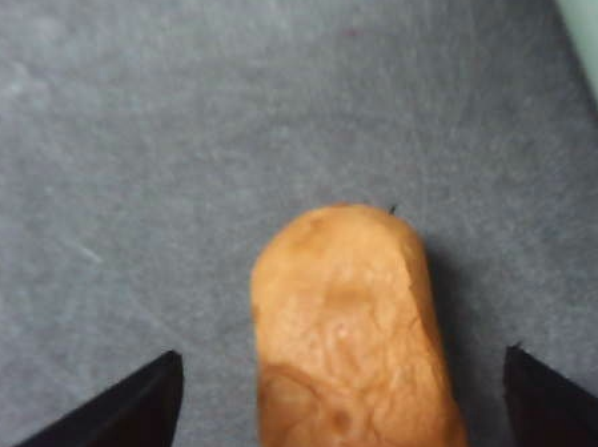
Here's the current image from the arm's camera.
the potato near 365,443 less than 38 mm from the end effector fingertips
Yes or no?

Yes

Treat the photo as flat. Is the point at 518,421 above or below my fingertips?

Below

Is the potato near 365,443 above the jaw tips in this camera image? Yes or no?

No

